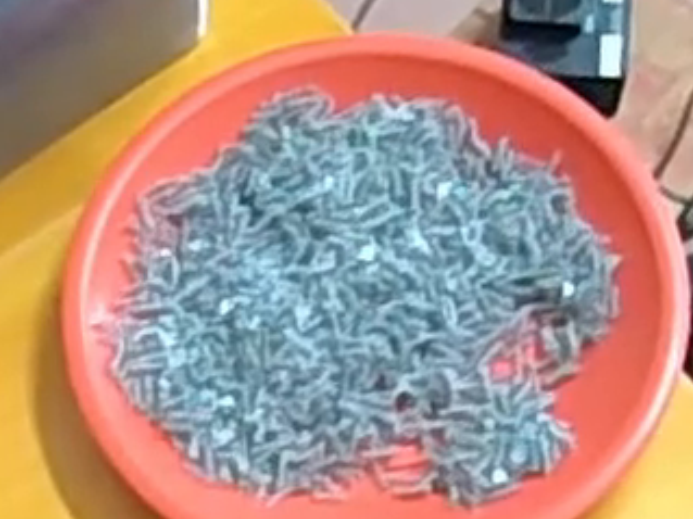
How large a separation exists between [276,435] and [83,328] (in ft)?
0.235

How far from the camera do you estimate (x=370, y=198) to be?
1.737 ft

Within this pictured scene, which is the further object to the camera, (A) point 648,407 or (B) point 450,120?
(B) point 450,120

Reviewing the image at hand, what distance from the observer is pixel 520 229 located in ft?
1.726

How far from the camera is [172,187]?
534 millimetres

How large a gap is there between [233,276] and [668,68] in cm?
46.2

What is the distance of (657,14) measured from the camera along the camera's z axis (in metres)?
0.932

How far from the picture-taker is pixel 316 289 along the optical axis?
1.672 feet

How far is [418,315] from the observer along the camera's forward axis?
50.7cm

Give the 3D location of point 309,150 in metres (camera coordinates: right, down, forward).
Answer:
(-0.013, -0.038, 0.541)

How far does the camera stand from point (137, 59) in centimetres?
57.6

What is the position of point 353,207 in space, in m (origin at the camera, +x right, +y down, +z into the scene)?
(0.002, -0.018, 0.527)

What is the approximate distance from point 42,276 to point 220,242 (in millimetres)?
63

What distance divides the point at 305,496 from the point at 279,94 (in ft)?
0.482

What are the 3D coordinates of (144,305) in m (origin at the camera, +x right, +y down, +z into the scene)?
(-0.067, 0.015, 0.512)

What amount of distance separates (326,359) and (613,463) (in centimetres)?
9.6

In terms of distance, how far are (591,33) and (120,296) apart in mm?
434

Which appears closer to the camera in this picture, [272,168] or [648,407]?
[648,407]

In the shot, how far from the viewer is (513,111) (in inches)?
21.25

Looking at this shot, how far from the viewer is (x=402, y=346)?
1.652 ft
